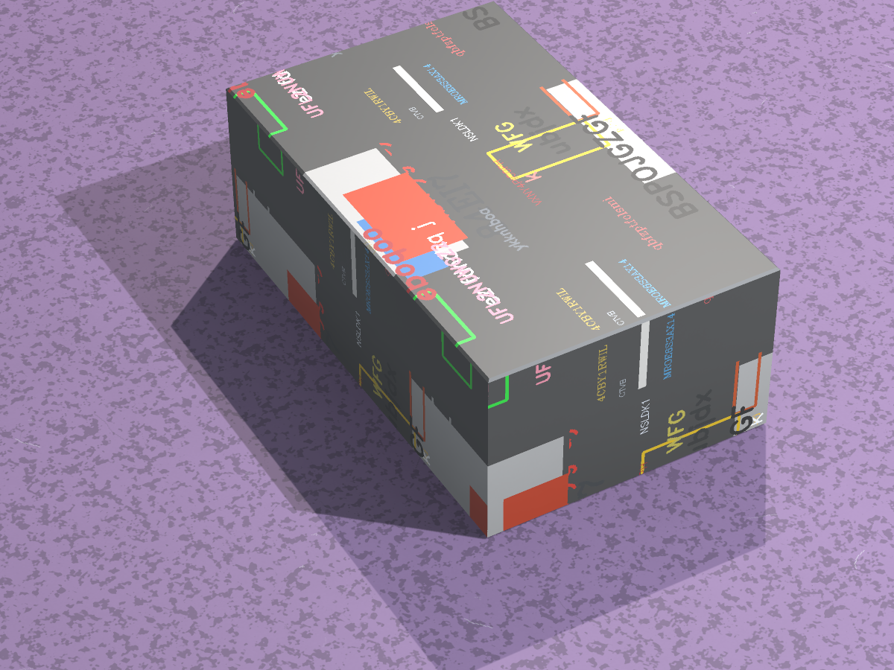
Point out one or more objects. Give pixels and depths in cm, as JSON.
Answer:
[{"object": "box", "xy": [501, 263], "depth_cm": 81.5}]

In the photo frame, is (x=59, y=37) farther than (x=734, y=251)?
Yes

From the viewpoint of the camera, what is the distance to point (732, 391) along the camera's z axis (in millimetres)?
835

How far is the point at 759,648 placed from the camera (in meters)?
0.78

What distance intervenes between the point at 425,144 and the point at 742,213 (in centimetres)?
13.2

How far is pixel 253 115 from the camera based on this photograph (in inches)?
34.35

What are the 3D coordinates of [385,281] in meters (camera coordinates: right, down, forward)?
(-0.018, -0.016, 0.818)

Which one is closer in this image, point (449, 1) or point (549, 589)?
point (549, 589)

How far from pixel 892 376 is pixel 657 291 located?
0.11 m

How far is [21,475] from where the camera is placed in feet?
2.75

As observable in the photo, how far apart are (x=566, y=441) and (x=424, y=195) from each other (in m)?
0.09

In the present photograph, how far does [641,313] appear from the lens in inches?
31.37

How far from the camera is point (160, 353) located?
88.0 cm

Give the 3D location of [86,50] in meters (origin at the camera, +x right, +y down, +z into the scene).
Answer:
(-0.133, -0.105, 1.011)

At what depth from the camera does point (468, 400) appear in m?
0.79

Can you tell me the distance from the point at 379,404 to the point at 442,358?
6.3cm

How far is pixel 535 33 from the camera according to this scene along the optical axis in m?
1.02

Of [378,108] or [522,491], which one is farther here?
[378,108]
